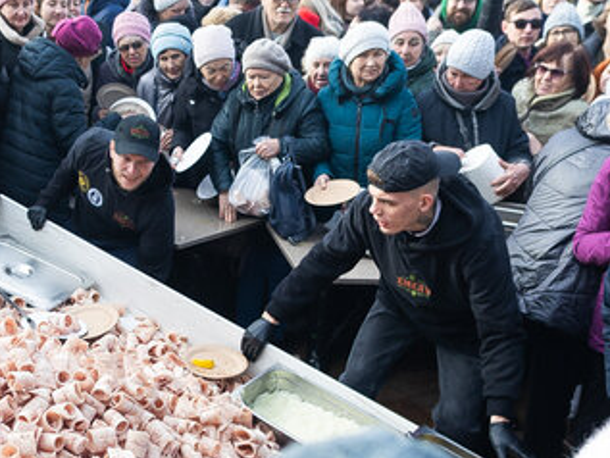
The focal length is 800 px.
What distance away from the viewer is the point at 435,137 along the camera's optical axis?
546cm

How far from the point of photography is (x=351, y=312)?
551cm

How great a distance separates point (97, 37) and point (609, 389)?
4066 millimetres

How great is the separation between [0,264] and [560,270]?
2761mm

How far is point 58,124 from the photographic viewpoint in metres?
4.84

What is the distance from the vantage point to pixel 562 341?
437cm

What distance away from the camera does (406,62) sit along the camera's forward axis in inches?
249

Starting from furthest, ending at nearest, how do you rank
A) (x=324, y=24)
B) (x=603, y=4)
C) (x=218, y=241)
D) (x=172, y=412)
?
(x=603, y=4) > (x=324, y=24) > (x=218, y=241) > (x=172, y=412)

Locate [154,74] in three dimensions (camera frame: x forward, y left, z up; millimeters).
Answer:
(6000, 1140, 1161)

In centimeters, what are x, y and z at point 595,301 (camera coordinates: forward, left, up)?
(413, -134, -36)

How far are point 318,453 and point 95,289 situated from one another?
10.3 ft

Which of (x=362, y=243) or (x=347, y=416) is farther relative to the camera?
(x=362, y=243)

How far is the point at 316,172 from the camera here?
5.30 metres

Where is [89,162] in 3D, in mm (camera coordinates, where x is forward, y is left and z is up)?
(4275, 1182, 368)

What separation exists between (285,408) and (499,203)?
2.53 meters

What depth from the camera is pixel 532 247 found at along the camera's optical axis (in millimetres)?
4290

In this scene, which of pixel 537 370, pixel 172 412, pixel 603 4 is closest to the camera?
pixel 172 412

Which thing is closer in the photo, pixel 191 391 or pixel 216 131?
pixel 191 391

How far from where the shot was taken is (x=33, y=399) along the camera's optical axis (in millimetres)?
2589

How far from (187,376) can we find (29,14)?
3.72 meters

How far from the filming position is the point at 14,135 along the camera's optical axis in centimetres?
486

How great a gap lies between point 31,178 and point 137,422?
2614mm

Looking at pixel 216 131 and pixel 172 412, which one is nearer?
pixel 172 412
